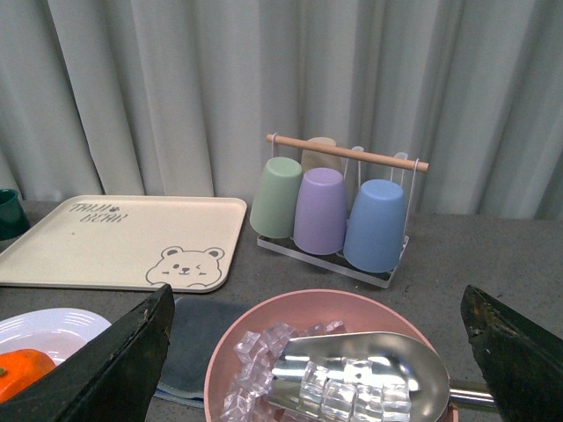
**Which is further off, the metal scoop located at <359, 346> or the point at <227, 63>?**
The point at <227, 63> is further away.

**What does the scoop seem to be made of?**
Shiny metal

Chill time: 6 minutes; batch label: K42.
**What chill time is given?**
6 minutes

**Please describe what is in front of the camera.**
A pink bowl holding clear ice-like cubes and a shiny scoop sits on a dark surface, with a dark cloth beside it. Behind it are a cream board with a bear face and a rack of pastel cups. A white plate with an orange, rounded item is at the left, and a plain grey curtain hangs at the back.

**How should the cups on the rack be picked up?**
One at a time, gently lifted off

